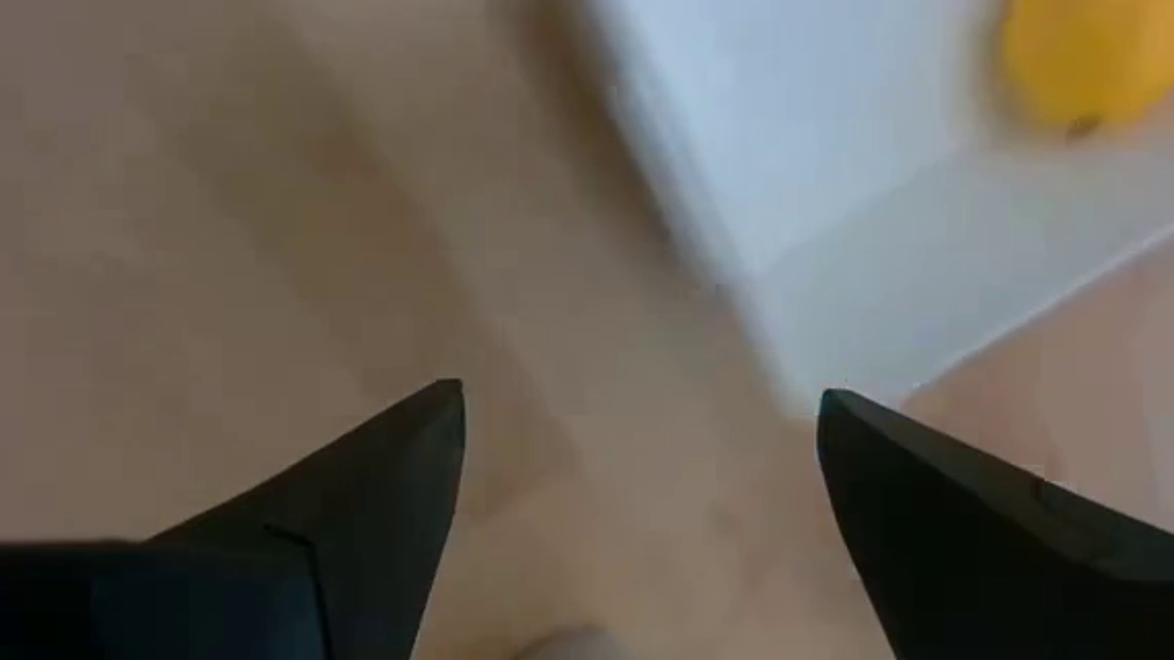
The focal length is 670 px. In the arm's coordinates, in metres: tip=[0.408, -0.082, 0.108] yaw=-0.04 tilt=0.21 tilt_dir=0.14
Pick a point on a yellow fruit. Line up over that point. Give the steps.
Yellow fruit: pixel (1115, 3)
Going straight down, the gripper lands at: (547, 243)
Error right in the picture ≈ 0.151 m
Error up in the picture ≈ 0.070 m
Picture right, in the arm's axes = (cos(yaw), sin(yaw)) = (cos(-0.04), sin(-0.04)) = (0.999, -0.040)
Picture up, in the arm's axes = (-sin(yaw), cos(yaw)) = (0.040, 0.999)
Move = error right · picture right + error up · picture up = 0.151 · (0.999, -0.040) + 0.070 · (0.040, 0.999) = (0.154, 0.064) m
New position = tip + move = (0.408, -0.082) + (0.154, 0.064) = (0.562, -0.018) m
Distance to move = √(0.154² + 0.064²) = 0.167 m
Already lined up (within 0.02 m)? 0.167 ≥ 0.02, so no
